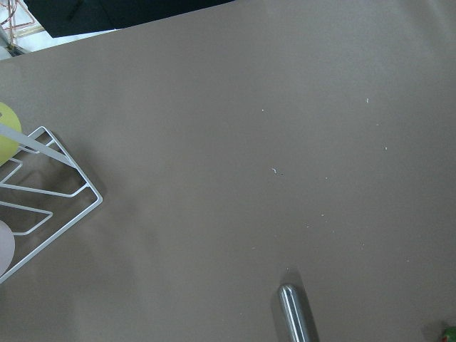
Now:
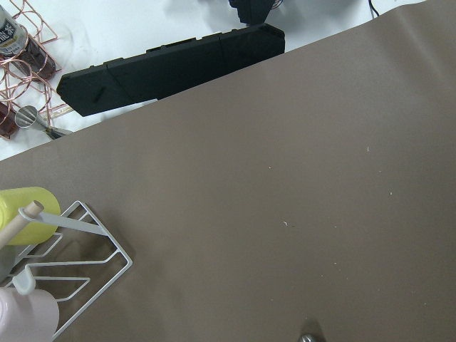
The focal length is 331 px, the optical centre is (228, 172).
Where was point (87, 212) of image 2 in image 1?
[53, 140]
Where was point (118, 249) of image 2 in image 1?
[87, 184]
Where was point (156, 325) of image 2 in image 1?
[125, 267]
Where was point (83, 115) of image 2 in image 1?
[53, 36]
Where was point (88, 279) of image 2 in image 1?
[51, 214]
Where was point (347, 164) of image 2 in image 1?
[344, 114]
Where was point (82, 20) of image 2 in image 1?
out of view
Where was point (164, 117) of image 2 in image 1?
[149, 43]
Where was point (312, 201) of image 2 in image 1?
[304, 149]
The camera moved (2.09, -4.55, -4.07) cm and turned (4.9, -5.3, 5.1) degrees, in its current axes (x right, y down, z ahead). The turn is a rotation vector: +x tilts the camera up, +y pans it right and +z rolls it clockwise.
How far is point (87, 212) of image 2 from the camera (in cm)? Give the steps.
In image 1: (53, 140)
Lens distortion: small
Corrected for the turn = (53, 140) rotated by (-4.9, 5.3, -5.1) degrees = (90, 183)
Disparity in y = 183 - 212 = -29 px
Pixels from centre = 183 - 172 = 11 px
Depth = (focal length * move down - pixels from centre * move ahead) / disparity = (331 * (-4.55) - 11 * (-4.07)) / (-29) = (-1506.05 - (-44.77)) / (-29) = -1461.28 / (-29) = 50.4 cm
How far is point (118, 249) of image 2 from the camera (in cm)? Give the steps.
In image 1: (87, 184)
Lens distortion: small
Corrected for the turn = (87, 184) rotated by (-4.9, 5.3, -5.1) degrees = (124, 222)
Disparity in y = 222 - 249 = -27 px
Pixels from centre = 222 - 172 = 50 px
Depth = (focal length * move down - pixels from centre * move ahead) / disparity = (331 * (-4.55) - 50 * (-4.07)) / (-27) = (-1506.05 - (-203.5)) / (-27) = -1302.55 / (-27) = 48.2 cm
